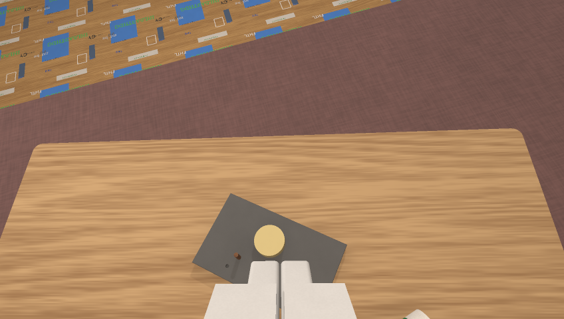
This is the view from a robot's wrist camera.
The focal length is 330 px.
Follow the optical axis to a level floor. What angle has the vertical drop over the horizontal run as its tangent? Roughly 64 degrees
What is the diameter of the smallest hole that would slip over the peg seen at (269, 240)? Roughly 3.4 centimetres
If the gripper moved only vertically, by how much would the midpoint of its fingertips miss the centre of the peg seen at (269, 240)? Roughly 6.7 centimetres
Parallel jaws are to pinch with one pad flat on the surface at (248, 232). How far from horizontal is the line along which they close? Roughly 90 degrees
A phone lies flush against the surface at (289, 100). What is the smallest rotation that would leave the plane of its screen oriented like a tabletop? Roughly 0 degrees
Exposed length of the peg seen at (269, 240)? Roughly 1.2 centimetres
